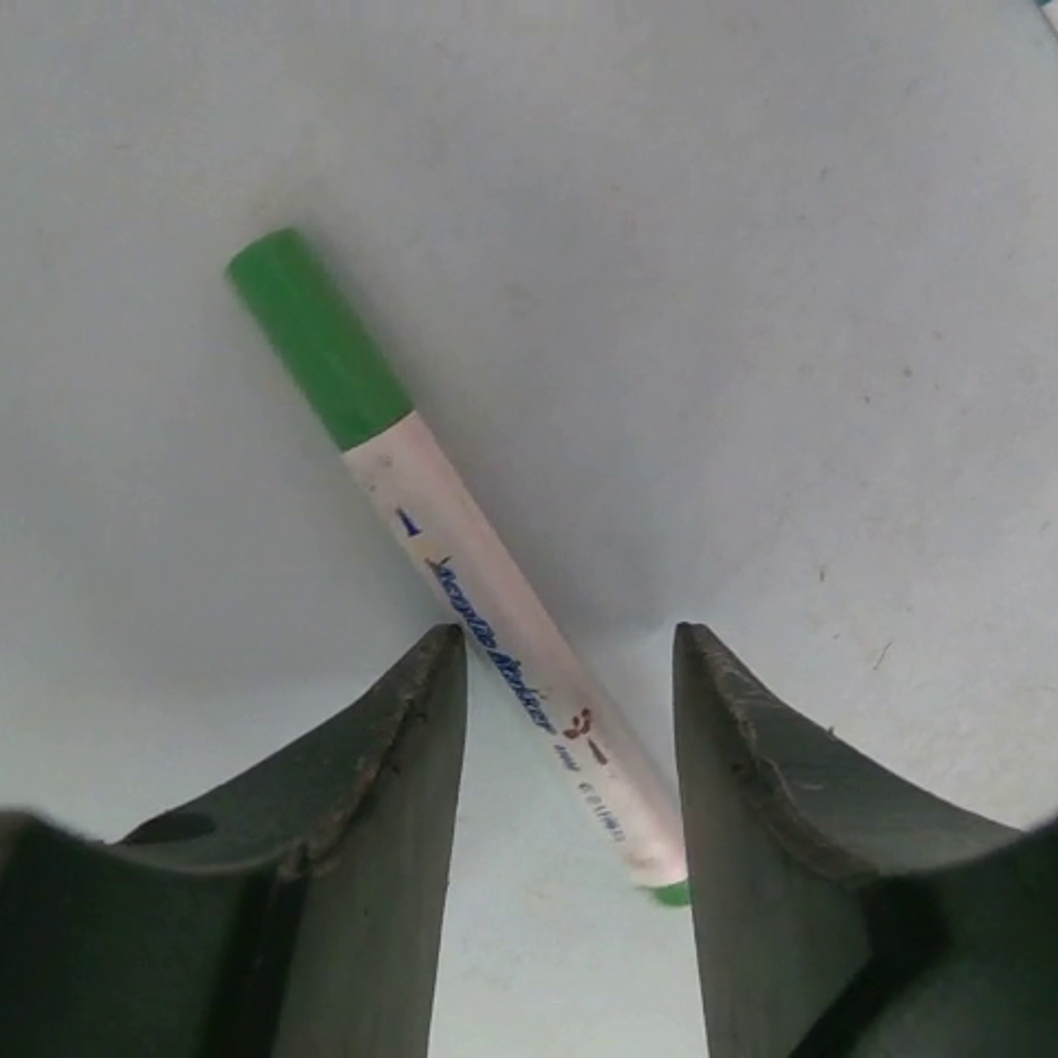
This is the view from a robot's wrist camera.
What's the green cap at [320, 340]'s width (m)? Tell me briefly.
A gripper closing on the green cap at [320, 340] needs an opening of about 0.012 m.
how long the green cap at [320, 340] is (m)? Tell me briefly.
From one end to the other, the green cap at [320, 340] is roughly 0.031 m.
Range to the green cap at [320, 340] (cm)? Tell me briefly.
The green cap at [320, 340] has a depth from the camera of 13.3 cm.
